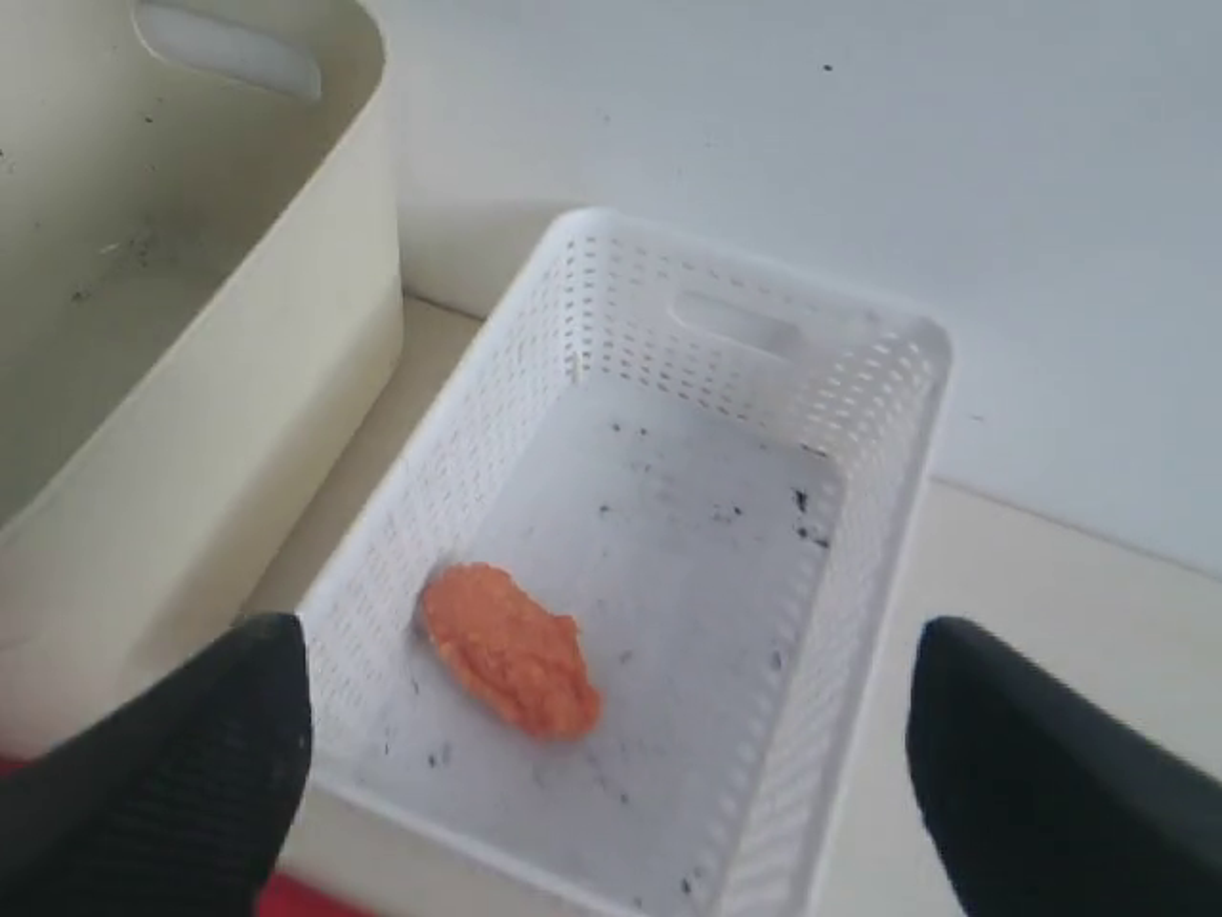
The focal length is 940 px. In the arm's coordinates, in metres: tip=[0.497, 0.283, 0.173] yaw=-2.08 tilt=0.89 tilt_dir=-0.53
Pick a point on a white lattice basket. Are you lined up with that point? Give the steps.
White lattice basket: at (680, 430)
Going straight down, the gripper lands at: (580, 860)
Error right in the picture ~ 0.037 m
Error up in the picture ~ 0.161 m
Picture right, in the arm's axes = (cos(yaw), sin(yaw)) = (cos(-2.08), sin(-2.08)) = (-0.487, -0.873)
Picture up, in the arm's axes = (-sin(yaw), cos(yaw)) = (0.873, -0.487)
Move = error right * picture right + error up * picture up = 0.037 * (-0.487, -0.873) + 0.161 * (0.873, -0.487) = (0.123, -0.111) m
New position = tip + move = (0.497, 0.283) + (0.123, -0.111) = (0.620, 0.172) m
Distance to move = sqrt(0.123**2 + (-0.111)**2) = 0.166 m
Lined up (within 0.02 m)? 0.166 >= 0.02, so no
